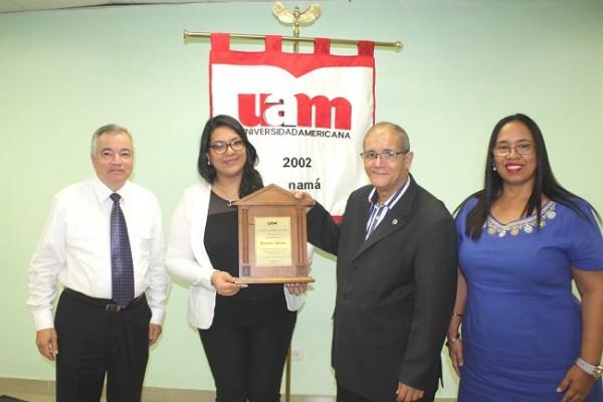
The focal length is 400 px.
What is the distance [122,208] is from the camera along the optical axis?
205cm

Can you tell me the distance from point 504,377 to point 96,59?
3353 millimetres

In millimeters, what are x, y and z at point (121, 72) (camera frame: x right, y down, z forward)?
(-1399, -994, 3096)

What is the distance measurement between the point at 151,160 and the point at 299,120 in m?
1.29

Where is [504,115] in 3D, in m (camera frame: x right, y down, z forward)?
(1.54, -0.65, 3.04)

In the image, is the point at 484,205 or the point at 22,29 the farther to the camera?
the point at 22,29

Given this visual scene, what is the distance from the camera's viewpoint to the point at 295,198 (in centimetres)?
186

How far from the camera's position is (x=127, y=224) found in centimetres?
204

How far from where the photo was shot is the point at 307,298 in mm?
3184

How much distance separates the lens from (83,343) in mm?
1891

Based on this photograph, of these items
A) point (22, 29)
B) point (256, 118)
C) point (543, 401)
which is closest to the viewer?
point (543, 401)

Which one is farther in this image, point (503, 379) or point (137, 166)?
point (137, 166)

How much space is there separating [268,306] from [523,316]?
1.07 m

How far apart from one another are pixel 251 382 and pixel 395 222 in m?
1.06

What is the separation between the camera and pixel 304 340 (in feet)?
10.5

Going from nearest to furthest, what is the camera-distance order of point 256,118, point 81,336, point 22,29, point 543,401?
point 543,401 → point 81,336 → point 256,118 → point 22,29

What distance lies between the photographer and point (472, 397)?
5.57ft

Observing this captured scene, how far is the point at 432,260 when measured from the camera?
144 centimetres

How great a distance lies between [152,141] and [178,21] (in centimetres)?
94

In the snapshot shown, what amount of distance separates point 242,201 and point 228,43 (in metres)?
1.29

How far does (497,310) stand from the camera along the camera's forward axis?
5.16 ft

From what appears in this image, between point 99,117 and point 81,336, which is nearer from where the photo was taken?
point 81,336

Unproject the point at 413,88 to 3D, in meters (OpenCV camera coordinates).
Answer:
(0.86, -0.86, 3.05)
